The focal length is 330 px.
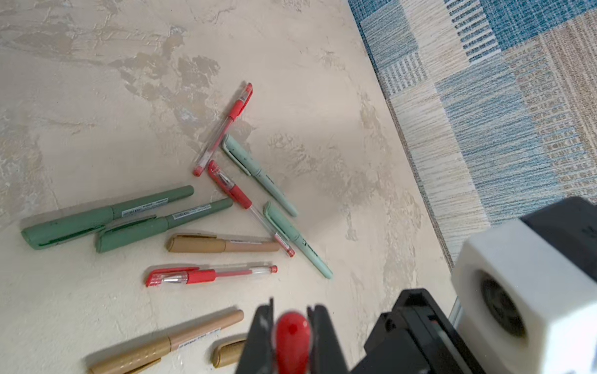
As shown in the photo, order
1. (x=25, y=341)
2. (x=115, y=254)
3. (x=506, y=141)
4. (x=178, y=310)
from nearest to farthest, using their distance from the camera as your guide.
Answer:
(x=25, y=341) < (x=115, y=254) < (x=178, y=310) < (x=506, y=141)

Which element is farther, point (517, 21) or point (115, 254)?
point (517, 21)

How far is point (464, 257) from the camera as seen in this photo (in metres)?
0.114

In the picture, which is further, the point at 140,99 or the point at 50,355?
the point at 140,99

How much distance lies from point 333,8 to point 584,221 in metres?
0.696

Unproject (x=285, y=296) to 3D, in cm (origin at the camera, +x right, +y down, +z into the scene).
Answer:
(-1.6, 11.6, 41.2)

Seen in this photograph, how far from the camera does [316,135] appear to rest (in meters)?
0.532

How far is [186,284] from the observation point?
32.6 centimetres

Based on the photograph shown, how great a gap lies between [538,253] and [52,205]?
0.303 m

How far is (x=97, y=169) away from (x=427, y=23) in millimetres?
728

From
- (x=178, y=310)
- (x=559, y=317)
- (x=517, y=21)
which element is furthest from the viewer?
(x=517, y=21)

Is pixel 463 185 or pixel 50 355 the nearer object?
pixel 50 355

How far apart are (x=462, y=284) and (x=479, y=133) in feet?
2.321

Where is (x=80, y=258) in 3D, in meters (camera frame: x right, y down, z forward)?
(-0.170, 0.050, 0.266)

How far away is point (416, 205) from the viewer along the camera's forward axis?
0.742m

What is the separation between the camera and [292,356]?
7.7 centimetres

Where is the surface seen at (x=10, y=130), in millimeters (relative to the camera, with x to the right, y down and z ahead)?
(-218, -41, 245)

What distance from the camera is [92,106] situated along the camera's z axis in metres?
0.291

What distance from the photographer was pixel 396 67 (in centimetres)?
79.6

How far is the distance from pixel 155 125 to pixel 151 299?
152 mm

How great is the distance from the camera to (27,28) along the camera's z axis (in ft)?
0.863

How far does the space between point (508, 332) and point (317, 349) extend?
0.215 feet

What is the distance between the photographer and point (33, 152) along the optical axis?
25.4cm
